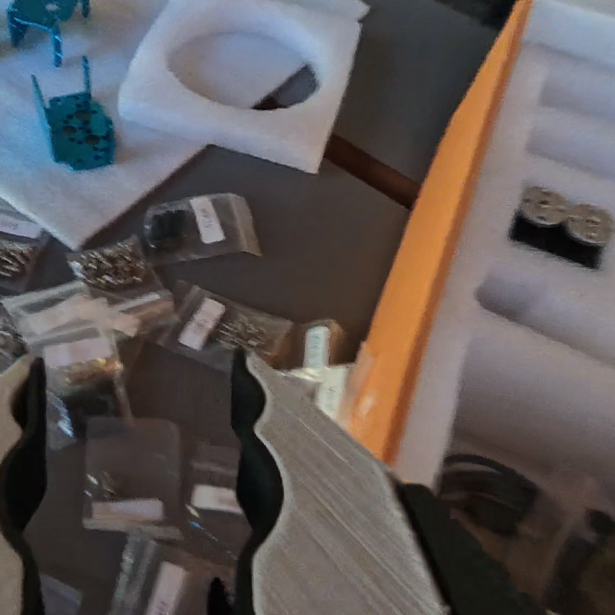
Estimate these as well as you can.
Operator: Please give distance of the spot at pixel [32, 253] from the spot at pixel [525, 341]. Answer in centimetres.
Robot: 22 centimetres or so.
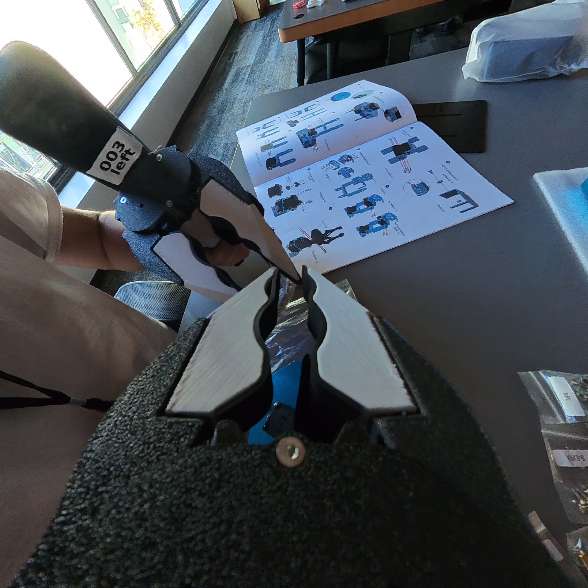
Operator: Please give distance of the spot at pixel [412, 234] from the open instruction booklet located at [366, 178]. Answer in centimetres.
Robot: 12 centimetres or so.
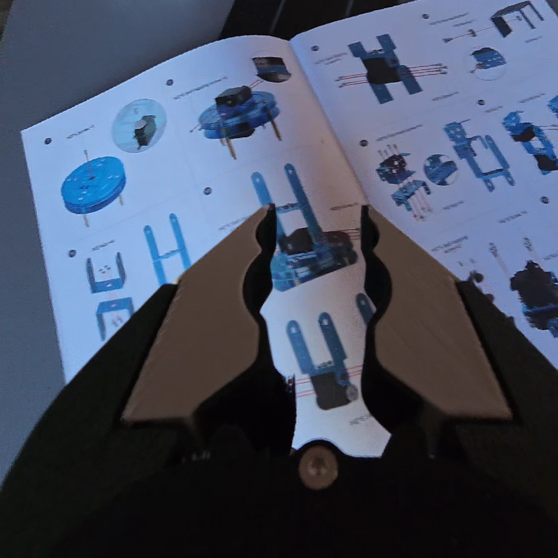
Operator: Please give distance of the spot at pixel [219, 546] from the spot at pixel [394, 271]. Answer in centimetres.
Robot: 7 centimetres or so.
